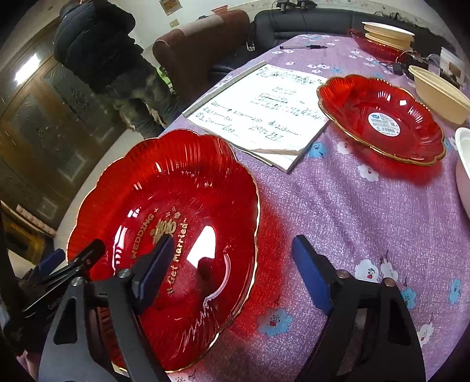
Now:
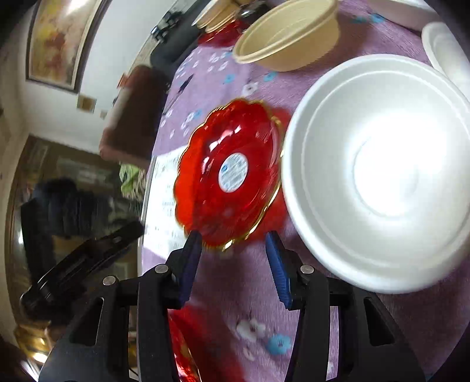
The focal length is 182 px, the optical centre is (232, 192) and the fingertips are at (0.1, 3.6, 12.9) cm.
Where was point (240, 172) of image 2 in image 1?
[393, 128]
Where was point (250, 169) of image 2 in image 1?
[402, 134]
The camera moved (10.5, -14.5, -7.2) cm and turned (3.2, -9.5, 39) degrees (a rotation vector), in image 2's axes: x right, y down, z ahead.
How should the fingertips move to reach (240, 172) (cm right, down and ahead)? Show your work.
In image 1: (393, 128)
Lens distortion: too large to triangulate
Estimated depth ≈ 17.5 cm
Right of the camera = (x - centre x) * depth / focal length = (240 - 232) * 17.5 / 182 = 0.8 cm
Down from the camera = (y - centre y) * depth / focal length = (172 - 192) * 17.5 / 182 = -1.9 cm
Offset = (right, down, depth) - fingertips = (0.8, -1.9, 17.5) - (0.1, 3.6, 12.9) = (0.7, -5.5, 4.6) cm
Between the fingers? no
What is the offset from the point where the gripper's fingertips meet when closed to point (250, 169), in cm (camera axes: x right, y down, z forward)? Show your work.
In image 1: (402, 134)
Lens distortion: too large to triangulate
Estimated depth ≈ 16.5 cm
Right of the camera = (x - centre x) * depth / focal length = (250 - 232) * 16.5 / 182 = 1.6 cm
Down from the camera = (y - centre y) * depth / focal length = (169 - 192) * 16.5 / 182 = -2.1 cm
Offset = (right, down, depth) - fingertips = (1.6, -2.1, 16.5) - (0.1, 3.6, 12.9) = (1.5, -5.7, 3.6) cm
Between the fingers? no
